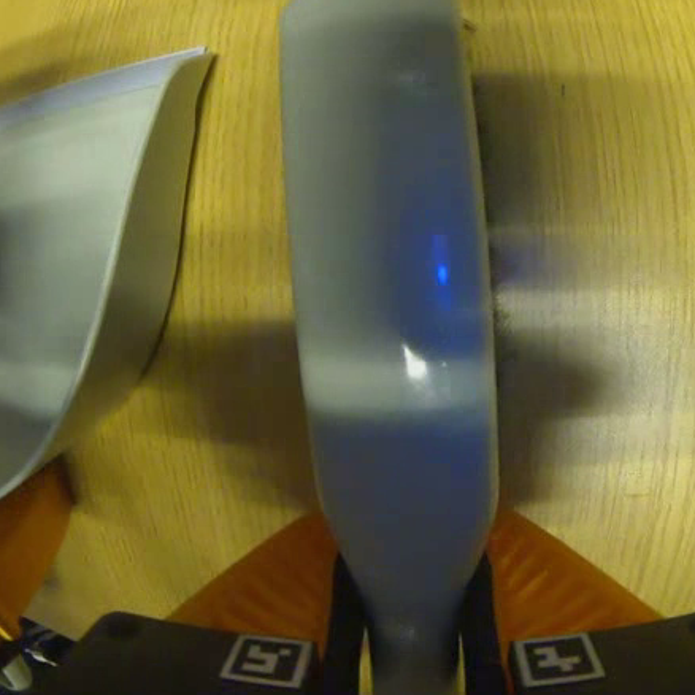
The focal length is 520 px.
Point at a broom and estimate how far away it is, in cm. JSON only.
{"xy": [387, 251], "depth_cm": 7.8}
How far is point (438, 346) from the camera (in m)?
0.081
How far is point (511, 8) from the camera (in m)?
0.101
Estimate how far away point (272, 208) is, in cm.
12.5
